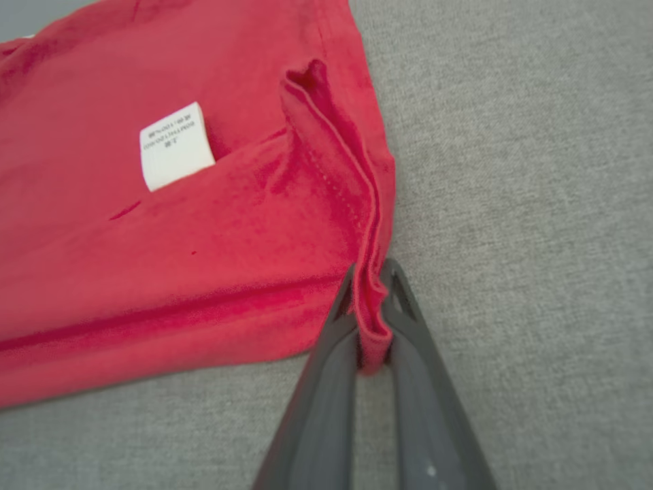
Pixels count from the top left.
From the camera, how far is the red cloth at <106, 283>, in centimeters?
It's roughly 11.6cm from the lens.
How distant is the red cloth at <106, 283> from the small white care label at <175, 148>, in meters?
About 0.054m, straight-line.
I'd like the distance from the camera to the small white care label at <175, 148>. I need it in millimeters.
About 122mm from the camera.
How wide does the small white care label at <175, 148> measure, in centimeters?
I'd say 2.7cm.
